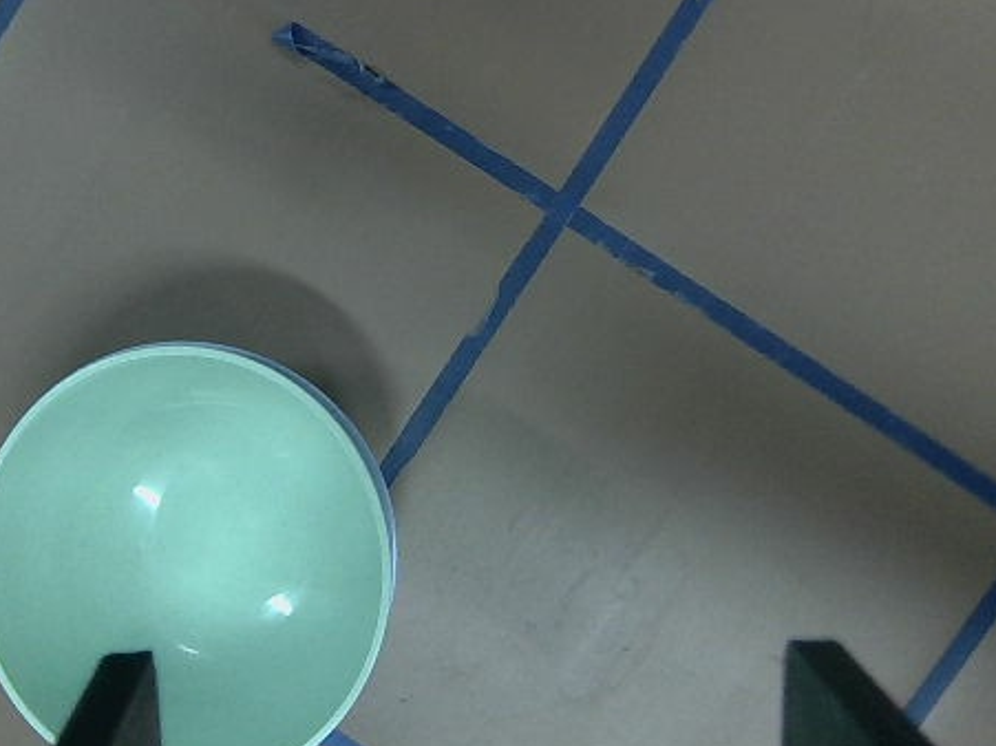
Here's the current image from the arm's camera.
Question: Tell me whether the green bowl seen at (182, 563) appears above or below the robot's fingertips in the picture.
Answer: above

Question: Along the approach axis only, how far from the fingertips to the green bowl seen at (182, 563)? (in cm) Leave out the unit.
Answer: 25.2

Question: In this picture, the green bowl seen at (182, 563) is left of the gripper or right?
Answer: left

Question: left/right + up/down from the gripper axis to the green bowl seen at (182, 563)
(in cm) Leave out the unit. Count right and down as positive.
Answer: (-9.7, 7.9)

